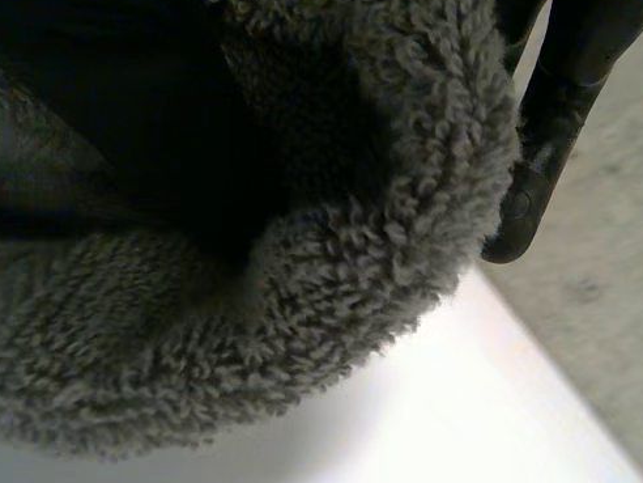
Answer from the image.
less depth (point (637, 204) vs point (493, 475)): point (493, 475)
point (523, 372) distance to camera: 42.0cm
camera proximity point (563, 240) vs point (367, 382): point (367, 382)
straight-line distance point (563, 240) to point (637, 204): 7.4cm
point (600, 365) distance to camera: 48.7cm
